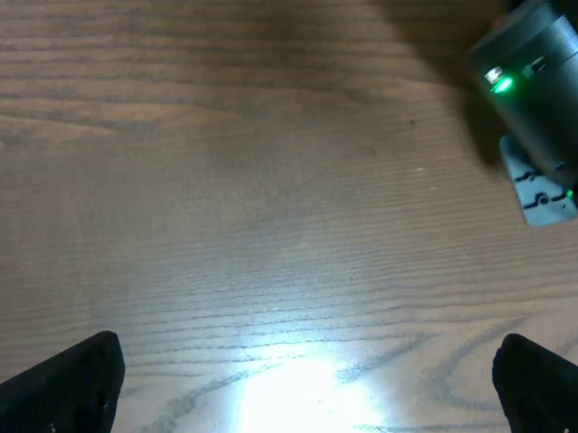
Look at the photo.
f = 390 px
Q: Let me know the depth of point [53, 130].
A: 10.7 in
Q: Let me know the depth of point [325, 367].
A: 11.4 in
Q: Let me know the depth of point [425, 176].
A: 11.5 in
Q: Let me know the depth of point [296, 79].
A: 11.2 in
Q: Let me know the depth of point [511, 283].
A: 11.8 in
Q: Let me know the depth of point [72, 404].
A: 3.2 in
